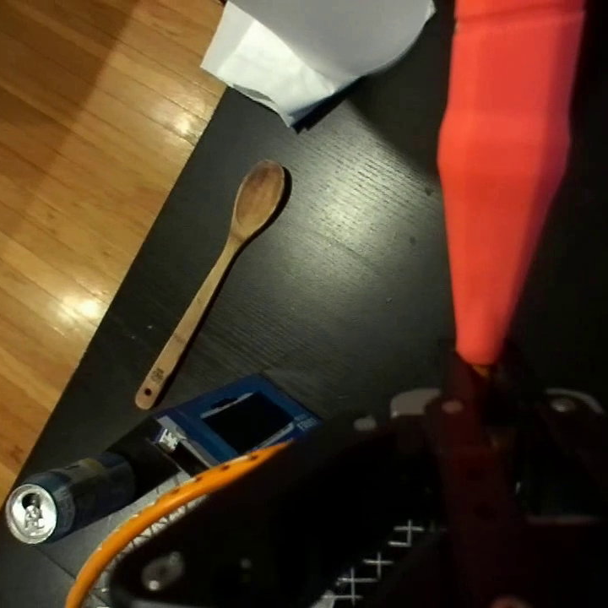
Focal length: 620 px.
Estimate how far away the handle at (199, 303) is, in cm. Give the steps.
Actual span ≈ 20.8 cm
Endpoints: (140, 408), (236, 240)
Apparent span = √((236 - 140)² + (408 - 240)²) = 193 px
Distance from the camera = focal length · actual span / apparent span = 620 · 20.8 / 193 = 66.8 cm
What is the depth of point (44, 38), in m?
1.551
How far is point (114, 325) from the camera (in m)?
0.682
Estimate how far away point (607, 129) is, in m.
0.573
